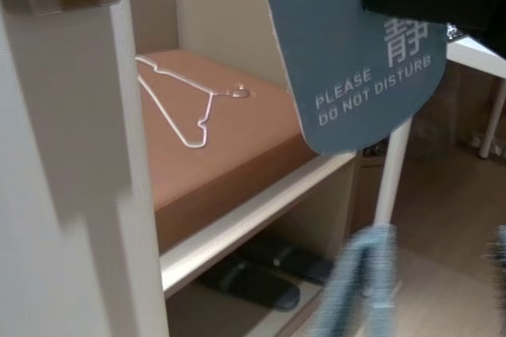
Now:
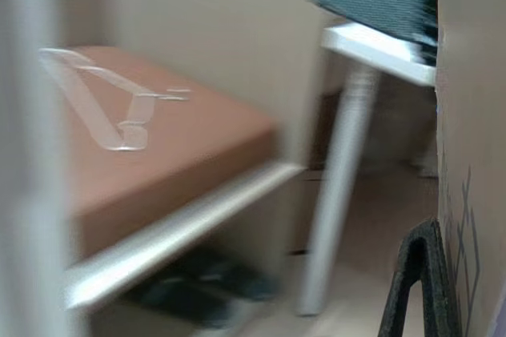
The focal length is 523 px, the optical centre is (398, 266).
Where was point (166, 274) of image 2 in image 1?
[237, 261]
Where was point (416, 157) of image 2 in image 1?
[474, 138]
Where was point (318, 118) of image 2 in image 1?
hidden
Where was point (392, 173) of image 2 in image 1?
[448, 154]
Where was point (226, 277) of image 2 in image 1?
[292, 262]
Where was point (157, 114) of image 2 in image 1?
[220, 110]
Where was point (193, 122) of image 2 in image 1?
[255, 117]
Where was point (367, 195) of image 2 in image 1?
[424, 178]
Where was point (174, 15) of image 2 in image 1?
[233, 16]
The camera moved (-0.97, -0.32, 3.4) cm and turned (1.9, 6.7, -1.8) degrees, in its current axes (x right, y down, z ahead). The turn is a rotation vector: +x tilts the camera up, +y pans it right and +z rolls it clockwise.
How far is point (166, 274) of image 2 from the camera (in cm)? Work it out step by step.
In image 1: (237, 261)
Lens distortion: small
With the camera's turn undone = (237, 261) rotated by (-1.9, -6.7, 1.8) degrees = (167, 272)
Parallax in y = 272 - 274 = -2 px, too small to triangulate
Depth ≈ 121.0 cm
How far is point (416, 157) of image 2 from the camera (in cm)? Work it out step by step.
In image 1: (474, 138)
Lens distortion: small
With the camera's turn undone = (474, 138) rotated by (-1.9, -6.7, 1.8) degrees = (416, 159)
Parallax in y = 159 - 157 = 2 px, too small to triangulate
Depth ≈ 229.6 cm
